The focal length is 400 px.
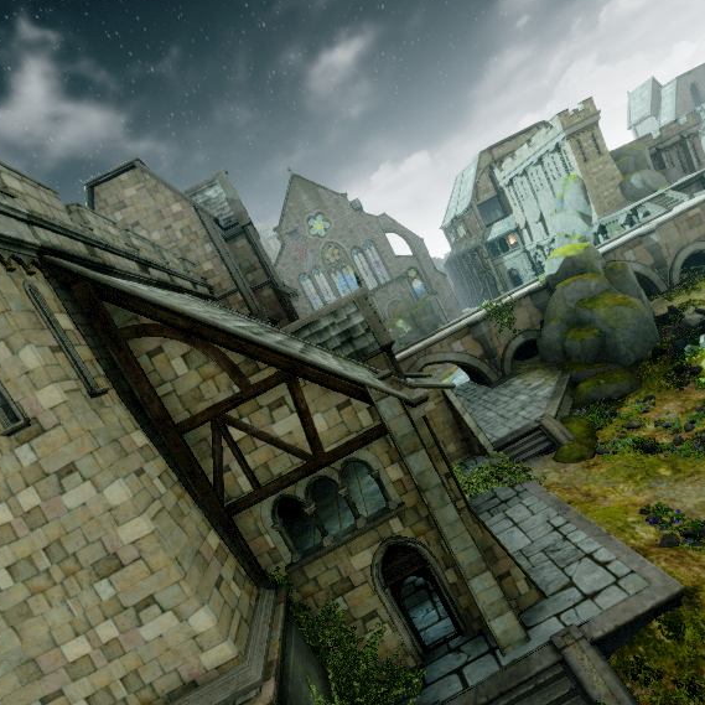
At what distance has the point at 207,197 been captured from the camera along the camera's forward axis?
89.8 ft

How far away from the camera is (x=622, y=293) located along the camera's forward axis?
25.4 meters

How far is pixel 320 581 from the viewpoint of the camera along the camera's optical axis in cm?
1025

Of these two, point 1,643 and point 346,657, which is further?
point 346,657

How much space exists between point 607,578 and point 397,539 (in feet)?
19.1

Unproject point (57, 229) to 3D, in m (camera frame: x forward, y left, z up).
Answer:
(9.68, 7.02, 2.90)

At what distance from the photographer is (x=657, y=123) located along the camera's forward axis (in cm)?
7124

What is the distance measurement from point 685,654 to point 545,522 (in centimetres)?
493

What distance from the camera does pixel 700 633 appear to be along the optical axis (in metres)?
8.78

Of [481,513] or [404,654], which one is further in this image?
[481,513]

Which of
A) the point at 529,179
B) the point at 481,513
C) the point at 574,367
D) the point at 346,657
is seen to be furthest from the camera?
the point at 529,179

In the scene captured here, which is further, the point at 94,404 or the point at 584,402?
the point at 584,402

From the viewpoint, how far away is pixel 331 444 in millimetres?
10046

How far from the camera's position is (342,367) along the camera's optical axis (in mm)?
13605

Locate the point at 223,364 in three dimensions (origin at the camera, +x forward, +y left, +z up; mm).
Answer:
(9636, 3110, -319)

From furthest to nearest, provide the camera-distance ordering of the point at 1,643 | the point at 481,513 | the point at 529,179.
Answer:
1. the point at 529,179
2. the point at 481,513
3. the point at 1,643

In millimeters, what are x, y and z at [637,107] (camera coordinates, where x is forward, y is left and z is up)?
(74007, -52446, 44926)

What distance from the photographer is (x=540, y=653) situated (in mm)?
9386

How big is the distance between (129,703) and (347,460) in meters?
6.30

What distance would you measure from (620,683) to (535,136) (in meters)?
47.6

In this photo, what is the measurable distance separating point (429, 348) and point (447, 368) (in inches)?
726

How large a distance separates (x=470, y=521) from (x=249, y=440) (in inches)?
244

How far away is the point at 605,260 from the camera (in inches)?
1052
